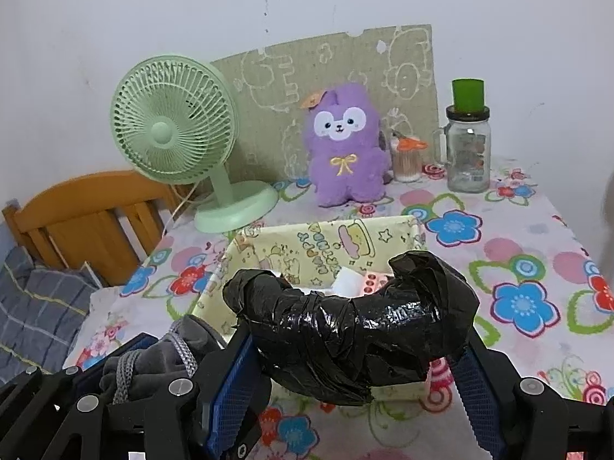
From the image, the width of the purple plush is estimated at 5.0 inches.
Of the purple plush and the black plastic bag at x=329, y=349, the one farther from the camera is the purple plush.
